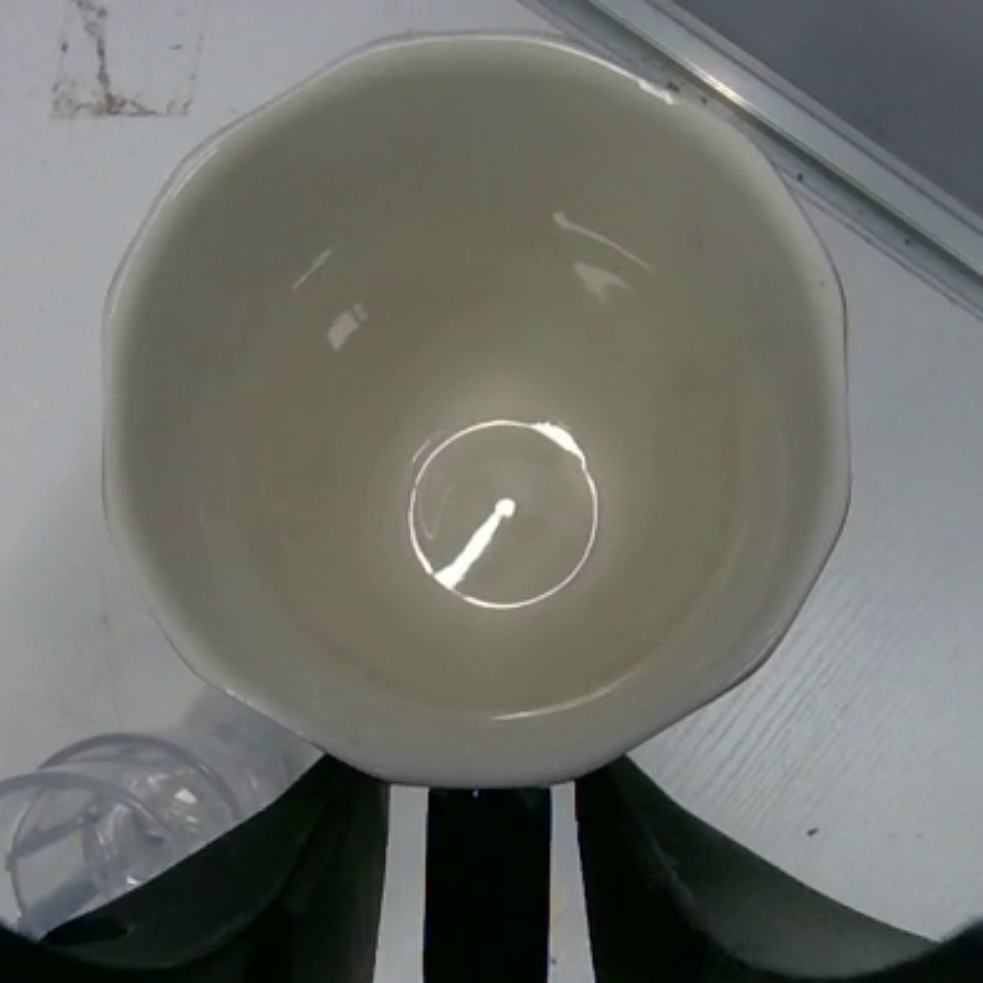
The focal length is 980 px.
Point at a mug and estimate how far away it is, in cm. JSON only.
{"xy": [479, 329], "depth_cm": 13.5}
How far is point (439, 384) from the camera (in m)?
0.141
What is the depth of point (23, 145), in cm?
30.5
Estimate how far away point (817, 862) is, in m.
0.298
